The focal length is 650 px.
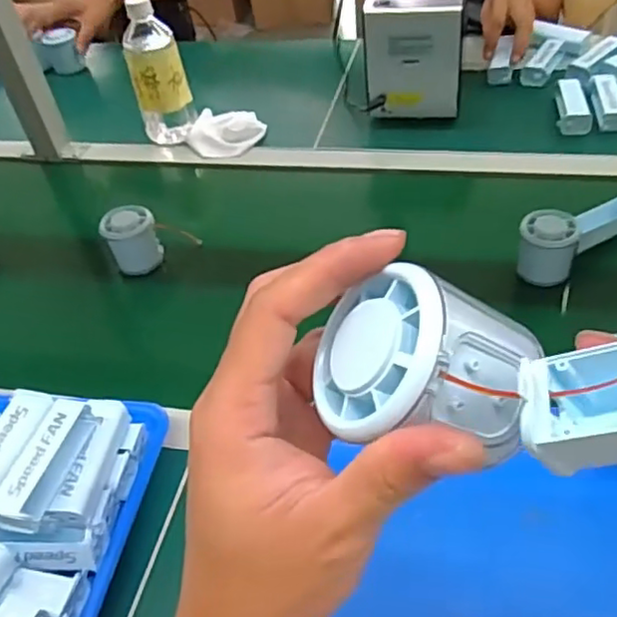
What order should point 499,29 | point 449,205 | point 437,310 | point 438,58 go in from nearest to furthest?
point 437,310
point 438,58
point 499,29
point 449,205

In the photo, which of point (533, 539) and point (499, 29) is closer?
point (533, 539)

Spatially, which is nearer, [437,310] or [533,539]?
[437,310]

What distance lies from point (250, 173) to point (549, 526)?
2.505 ft

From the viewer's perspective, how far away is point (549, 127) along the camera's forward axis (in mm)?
895

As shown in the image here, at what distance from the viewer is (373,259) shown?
0.668 feet

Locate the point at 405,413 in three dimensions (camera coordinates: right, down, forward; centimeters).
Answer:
(2.7, 2.9, 18.0)

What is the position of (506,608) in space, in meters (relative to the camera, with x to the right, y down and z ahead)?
(0.135, 0.204, 0.424)

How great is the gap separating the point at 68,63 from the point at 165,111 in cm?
36.7

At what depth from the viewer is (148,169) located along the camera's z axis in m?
0.992

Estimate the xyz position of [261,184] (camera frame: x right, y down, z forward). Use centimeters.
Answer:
(-7.4, -19.6, 105.5)

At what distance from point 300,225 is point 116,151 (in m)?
0.304

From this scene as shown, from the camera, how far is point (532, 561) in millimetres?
425

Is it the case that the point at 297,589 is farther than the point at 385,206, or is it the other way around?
the point at 385,206

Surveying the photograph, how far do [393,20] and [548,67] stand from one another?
0.274 metres

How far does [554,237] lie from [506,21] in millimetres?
503

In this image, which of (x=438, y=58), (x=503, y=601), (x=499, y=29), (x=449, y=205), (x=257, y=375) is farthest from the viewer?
(x=449, y=205)

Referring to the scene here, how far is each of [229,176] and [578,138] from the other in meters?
0.511

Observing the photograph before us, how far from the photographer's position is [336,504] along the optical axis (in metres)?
0.189

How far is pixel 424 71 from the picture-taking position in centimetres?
86.9

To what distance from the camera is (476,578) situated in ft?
1.437

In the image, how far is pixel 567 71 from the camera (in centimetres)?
95.0

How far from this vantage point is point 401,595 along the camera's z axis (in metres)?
0.448
